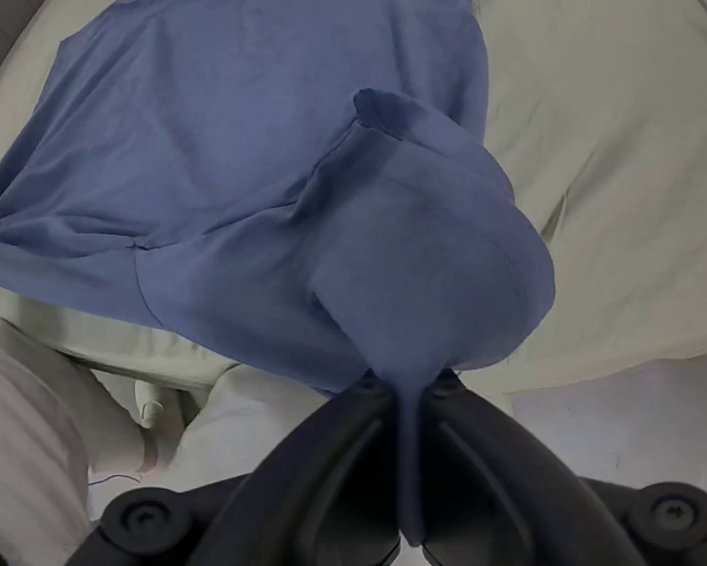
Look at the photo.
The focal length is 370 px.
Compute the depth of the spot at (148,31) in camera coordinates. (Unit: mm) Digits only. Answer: 312
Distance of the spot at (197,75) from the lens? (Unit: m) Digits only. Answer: 0.269
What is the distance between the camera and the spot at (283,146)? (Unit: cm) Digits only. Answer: 23.0
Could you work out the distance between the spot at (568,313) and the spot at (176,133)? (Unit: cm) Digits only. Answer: 29.7
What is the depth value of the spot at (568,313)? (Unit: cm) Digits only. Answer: 18.0
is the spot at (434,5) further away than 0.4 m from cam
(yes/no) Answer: no
